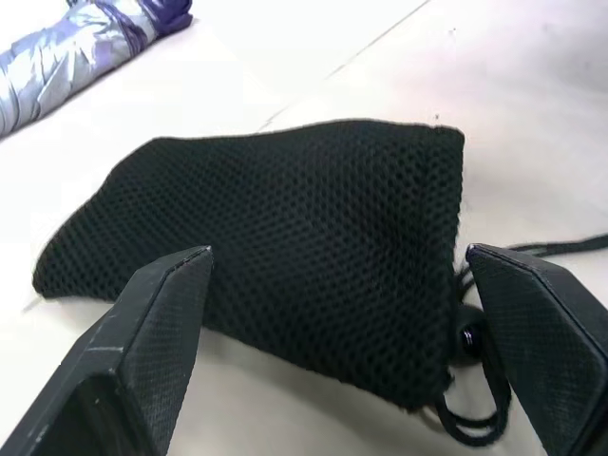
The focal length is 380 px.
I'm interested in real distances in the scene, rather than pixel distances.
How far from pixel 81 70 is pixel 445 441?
12.22 inches

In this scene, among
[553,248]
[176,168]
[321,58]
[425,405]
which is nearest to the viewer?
[425,405]

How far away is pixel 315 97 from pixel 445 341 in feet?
0.537

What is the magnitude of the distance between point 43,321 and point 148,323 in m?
0.096

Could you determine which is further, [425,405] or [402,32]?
[402,32]

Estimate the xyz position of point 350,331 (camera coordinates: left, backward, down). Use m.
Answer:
(-0.012, -0.095, 0.026)

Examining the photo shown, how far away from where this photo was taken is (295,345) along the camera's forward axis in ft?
0.317

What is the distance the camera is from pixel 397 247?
0.106m

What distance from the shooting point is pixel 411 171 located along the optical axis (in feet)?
0.381

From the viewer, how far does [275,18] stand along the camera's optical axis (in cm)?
31.1

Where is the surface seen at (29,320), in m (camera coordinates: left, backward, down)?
(0.099, -0.133, 0.033)

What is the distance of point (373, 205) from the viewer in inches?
4.52

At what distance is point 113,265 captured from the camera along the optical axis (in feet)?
0.401

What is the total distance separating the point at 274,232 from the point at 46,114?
0.235 meters

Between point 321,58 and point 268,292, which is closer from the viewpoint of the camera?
point 268,292

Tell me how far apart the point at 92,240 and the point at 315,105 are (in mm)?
132

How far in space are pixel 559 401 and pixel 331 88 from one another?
0.192 metres

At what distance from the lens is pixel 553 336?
6.7 cm

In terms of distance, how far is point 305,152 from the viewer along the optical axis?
0.135 m

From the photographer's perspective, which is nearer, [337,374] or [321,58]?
[337,374]

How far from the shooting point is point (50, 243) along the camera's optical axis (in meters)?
0.139

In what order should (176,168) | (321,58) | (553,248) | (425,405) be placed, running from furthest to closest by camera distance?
1. (321,58)
2. (176,168)
3. (553,248)
4. (425,405)

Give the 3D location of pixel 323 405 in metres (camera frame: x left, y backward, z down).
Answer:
(-0.005, -0.099, 0.047)
